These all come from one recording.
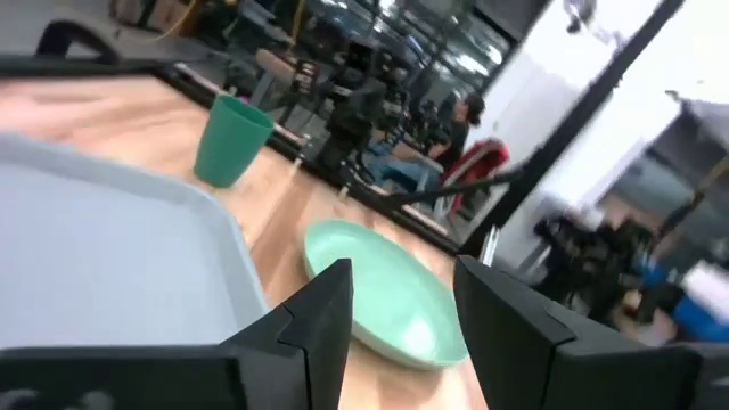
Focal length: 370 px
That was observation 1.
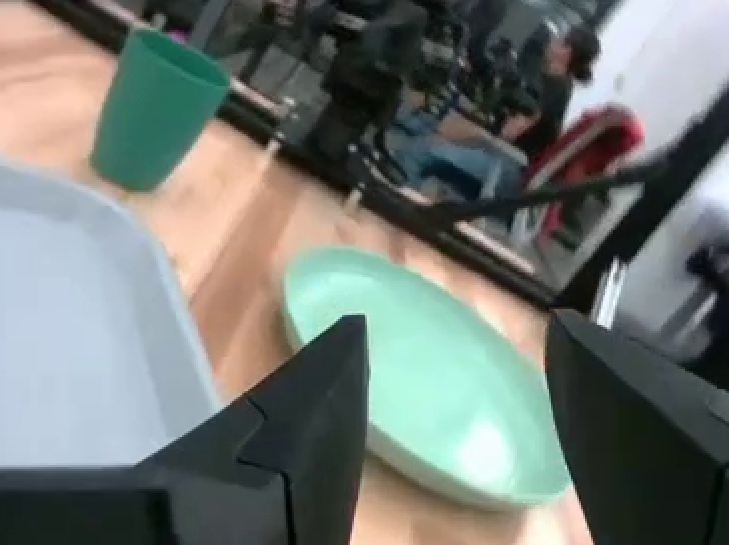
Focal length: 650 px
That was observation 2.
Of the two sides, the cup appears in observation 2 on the left.
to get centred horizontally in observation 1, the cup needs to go right.
